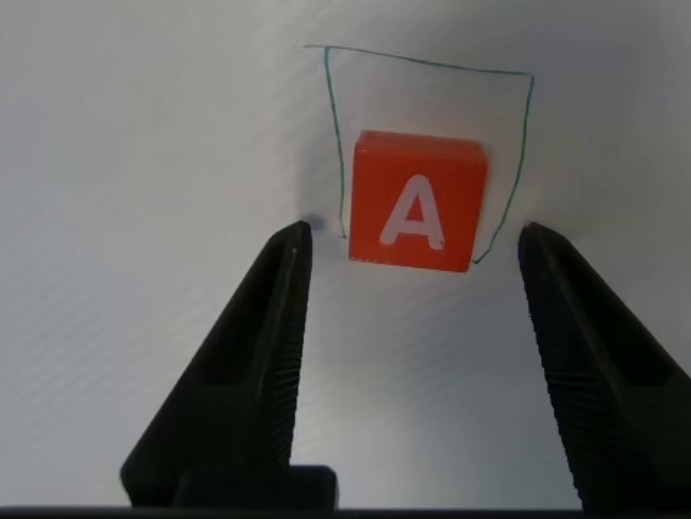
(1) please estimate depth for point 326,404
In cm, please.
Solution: 15.7
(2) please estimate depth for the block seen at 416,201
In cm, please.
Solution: 10.4
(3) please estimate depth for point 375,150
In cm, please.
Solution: 10.1
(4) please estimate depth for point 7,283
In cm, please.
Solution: 15.1
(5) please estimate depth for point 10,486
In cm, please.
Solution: 20.1
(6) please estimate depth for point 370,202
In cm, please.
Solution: 10.6
